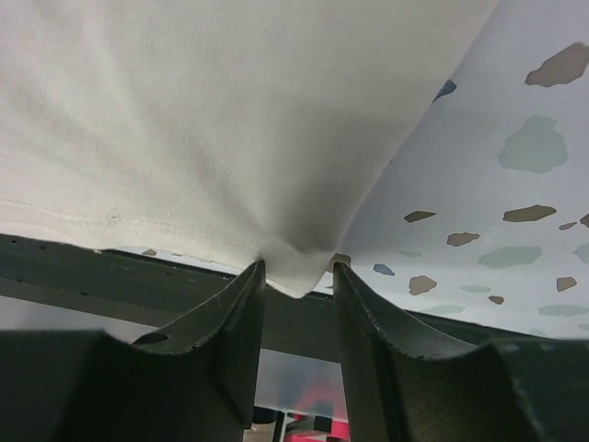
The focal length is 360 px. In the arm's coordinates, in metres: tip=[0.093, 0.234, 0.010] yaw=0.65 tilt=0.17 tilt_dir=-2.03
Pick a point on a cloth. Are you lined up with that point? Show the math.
Cloth: at (224, 131)
Where the gripper would land: (298, 270)
Gap right in the picture ~ -0.020 m
Gap up in the picture ~ 0.070 m
Picture right, in the arm's axes = (cos(yaw), sin(yaw)) = (cos(0.65), sin(0.65)) = (0.796, 0.605)
Picture up, in the arm's axes = (-sin(yaw), cos(yaw)) = (-0.605, 0.796)
Move = gap right * picture right + gap up * picture up = -0.020 * (0.796, 0.605) + 0.070 * (-0.605, 0.796) = (-0.058, 0.044) m
Target = tip + move = (0.093, 0.234) + (-0.058, 0.044) = (0.035, 0.278) m
Distance to move = sqrt((-0.058)**2 + 0.044**2) = 0.073 m
Lined up (within 0.02 m)? 0.073 >= 0.02, so no
